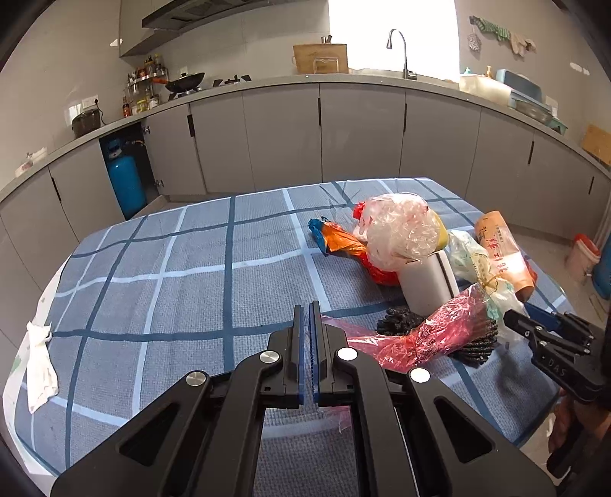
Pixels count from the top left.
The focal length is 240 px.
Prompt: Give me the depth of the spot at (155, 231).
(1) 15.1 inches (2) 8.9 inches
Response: 1

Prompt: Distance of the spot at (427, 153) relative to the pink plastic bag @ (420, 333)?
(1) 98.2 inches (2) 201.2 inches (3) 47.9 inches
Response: 3

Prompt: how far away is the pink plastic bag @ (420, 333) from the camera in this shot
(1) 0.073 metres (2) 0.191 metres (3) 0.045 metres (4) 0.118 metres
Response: 4

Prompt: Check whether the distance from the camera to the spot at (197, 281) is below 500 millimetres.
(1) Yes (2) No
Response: 1

